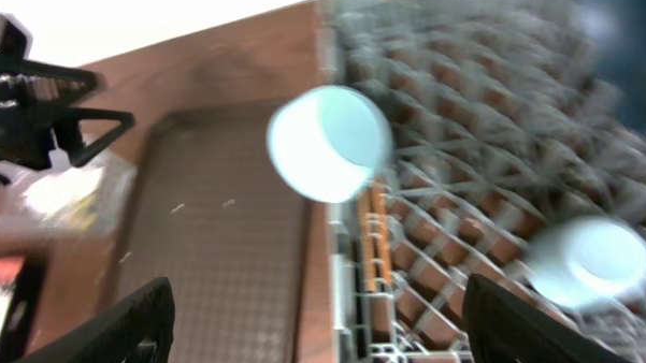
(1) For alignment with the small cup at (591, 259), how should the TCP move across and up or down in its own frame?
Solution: Right by 20.3 centimetres / down by 9.2 centimetres.
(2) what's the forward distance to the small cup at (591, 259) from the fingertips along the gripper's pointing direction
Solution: 13.9 centimetres.
